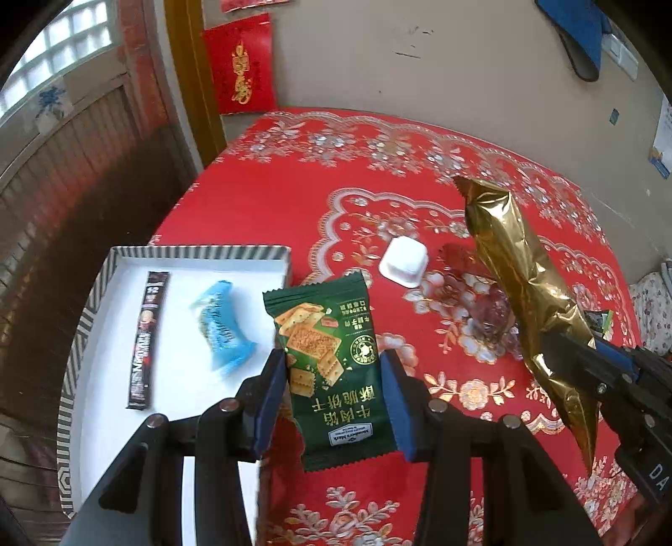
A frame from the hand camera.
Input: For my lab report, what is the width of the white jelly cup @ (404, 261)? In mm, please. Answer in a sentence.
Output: My estimate is 44 millimeters.
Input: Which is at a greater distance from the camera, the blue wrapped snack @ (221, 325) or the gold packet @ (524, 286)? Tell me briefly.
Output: The blue wrapped snack, by depth.
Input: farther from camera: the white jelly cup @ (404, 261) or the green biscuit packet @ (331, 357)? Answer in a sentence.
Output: That's the white jelly cup.
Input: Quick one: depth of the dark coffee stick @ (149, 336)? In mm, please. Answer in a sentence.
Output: I'd say 197 millimeters.
